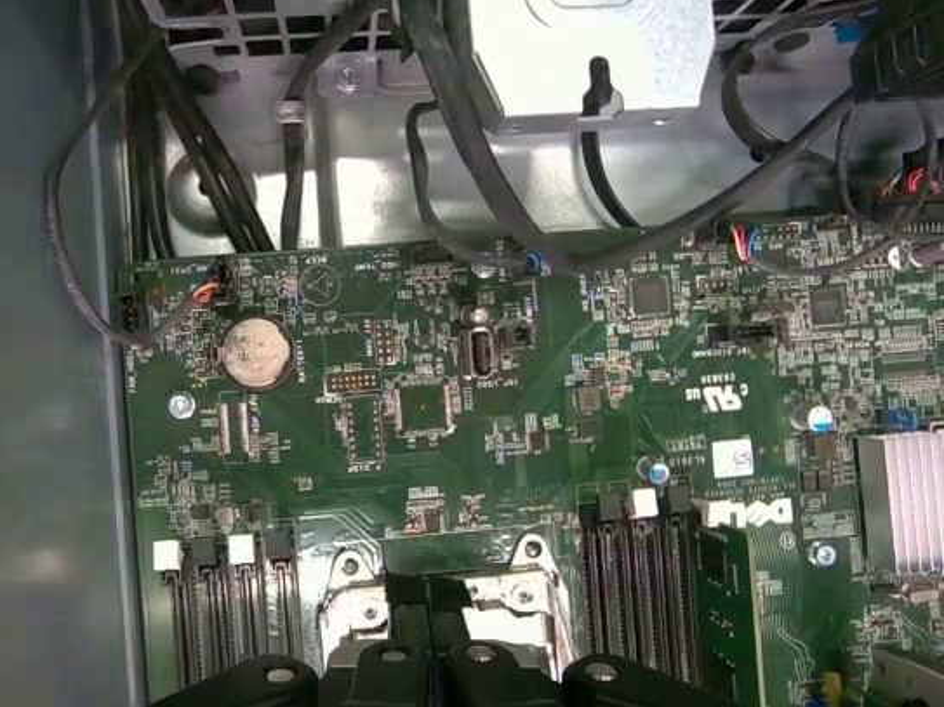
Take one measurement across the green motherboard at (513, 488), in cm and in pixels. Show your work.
Real size ≈ 22.9 cm
Opposite edges: (134, 488), (859, 488)
Size in pixels = 859 − 134 = 725 px
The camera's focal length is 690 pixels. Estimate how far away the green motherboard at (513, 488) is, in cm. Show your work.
Depth = focal length × real size ÷ size in pixels = 690 × 22.9 ÷ 725 = 21.8 cm
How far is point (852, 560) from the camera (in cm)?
21.9
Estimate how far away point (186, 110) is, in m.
0.214
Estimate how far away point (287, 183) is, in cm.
22.6
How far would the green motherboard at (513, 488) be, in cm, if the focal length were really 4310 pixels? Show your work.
Depth = focal length × real size ÷ size in pixels = 4310 × 22.9 ÷ 725 = 136.1 cm
